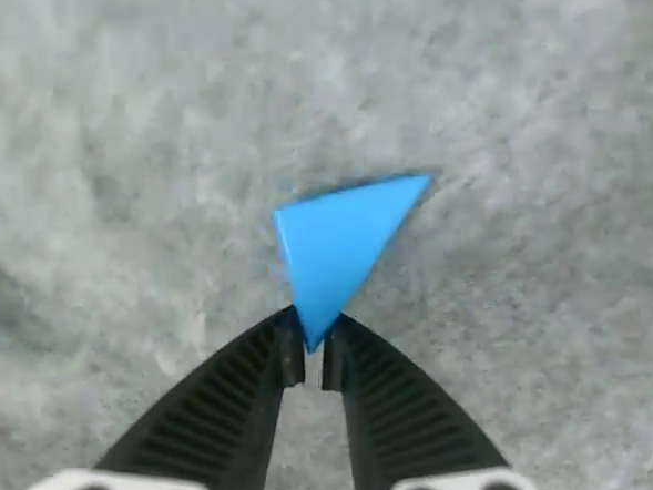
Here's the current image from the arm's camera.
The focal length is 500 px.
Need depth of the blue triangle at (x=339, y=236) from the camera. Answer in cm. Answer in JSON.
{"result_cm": 10.9}

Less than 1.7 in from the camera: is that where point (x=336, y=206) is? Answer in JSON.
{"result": false}

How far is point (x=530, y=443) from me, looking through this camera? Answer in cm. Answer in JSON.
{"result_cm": 15.0}

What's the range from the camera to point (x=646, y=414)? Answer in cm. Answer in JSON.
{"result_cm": 14.7}

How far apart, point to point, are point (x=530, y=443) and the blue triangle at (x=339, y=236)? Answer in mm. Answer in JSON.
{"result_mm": 93}

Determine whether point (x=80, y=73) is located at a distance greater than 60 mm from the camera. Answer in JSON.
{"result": true}

